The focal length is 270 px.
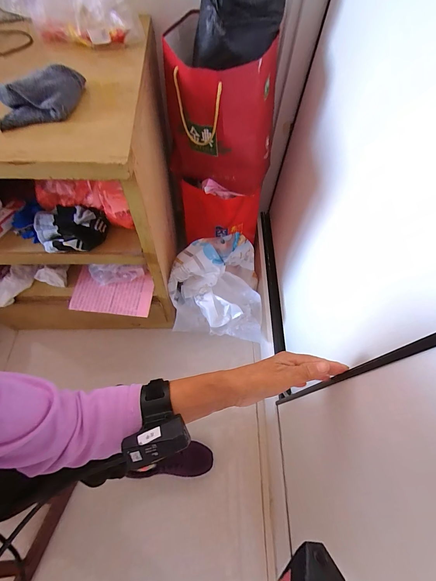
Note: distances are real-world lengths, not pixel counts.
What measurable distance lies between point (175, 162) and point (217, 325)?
0.44m

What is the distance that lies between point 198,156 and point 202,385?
543 mm

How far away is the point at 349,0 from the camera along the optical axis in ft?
2.06

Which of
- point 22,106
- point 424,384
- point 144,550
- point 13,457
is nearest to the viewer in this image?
point 424,384

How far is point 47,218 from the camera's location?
0.55 metres

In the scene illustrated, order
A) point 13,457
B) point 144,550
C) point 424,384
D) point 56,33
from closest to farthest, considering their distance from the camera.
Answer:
1. point 424,384
2. point 13,457
3. point 56,33
4. point 144,550

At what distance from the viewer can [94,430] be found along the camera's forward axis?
1.012ft

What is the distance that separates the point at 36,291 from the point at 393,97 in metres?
1.24

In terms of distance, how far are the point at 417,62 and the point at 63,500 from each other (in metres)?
1.59

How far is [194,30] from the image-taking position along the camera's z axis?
56.7cm

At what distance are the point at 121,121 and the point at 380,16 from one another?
2.576 feet

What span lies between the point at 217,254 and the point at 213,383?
0.42 metres

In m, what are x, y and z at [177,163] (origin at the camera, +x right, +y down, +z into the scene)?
(-0.103, -0.324, 0.695)

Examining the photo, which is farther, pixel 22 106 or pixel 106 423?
pixel 22 106

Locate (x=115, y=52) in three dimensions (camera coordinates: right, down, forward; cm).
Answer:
(-18.7, -43.4, 49.4)

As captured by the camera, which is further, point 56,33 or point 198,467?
point 198,467

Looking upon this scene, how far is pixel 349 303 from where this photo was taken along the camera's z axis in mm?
1093

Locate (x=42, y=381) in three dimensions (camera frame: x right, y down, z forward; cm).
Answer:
(-20.0, 10.4, 30.8)

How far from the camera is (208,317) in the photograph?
29.76 inches

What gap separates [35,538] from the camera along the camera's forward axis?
2.067 ft

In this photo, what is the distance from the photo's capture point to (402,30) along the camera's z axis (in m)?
0.76

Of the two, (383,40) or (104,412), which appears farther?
(383,40)

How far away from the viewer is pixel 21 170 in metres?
0.36
